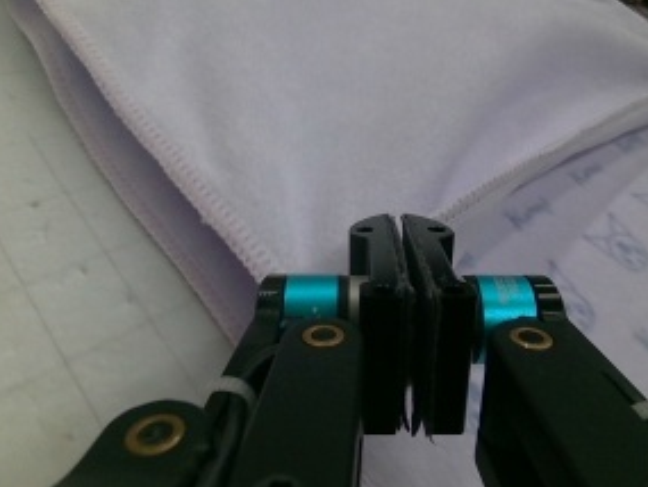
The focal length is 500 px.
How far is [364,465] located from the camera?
11.6cm

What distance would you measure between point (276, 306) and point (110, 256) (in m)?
0.071

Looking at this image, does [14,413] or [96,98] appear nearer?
[14,413]

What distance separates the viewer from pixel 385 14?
227 mm

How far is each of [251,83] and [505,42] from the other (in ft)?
0.475

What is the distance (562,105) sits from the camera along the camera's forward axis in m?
0.239

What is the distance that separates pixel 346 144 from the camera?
0.175 meters

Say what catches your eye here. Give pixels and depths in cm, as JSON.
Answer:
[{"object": "cloth", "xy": [344, 98], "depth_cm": 18.8}]

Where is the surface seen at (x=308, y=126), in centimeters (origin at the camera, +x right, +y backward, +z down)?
(-0.5, -17.4, -4.1)

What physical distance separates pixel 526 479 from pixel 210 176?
101 millimetres

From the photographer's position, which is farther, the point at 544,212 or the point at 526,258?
the point at 544,212

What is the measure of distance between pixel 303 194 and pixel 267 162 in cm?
1.6

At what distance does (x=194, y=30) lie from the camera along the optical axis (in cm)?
17.9

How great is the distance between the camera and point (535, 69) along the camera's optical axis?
245mm

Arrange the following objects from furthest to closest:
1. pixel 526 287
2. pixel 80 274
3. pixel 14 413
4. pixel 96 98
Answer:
1. pixel 96 98
2. pixel 80 274
3. pixel 14 413
4. pixel 526 287

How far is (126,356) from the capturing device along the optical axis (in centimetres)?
11.8

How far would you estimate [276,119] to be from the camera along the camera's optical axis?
0.560 feet

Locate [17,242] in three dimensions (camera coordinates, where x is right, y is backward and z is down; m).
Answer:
(-0.078, -0.129, 0.000)
